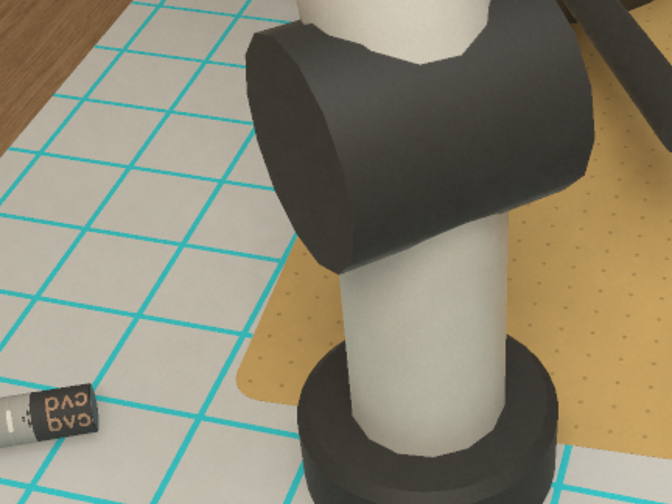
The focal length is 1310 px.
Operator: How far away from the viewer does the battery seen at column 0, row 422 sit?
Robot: ~48.0cm
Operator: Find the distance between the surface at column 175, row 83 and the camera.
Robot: ~66.9cm
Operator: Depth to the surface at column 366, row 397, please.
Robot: ~42.1cm
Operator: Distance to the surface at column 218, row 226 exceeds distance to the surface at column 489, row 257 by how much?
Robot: ~19.9cm
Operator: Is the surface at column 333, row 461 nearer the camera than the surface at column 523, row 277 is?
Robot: yep
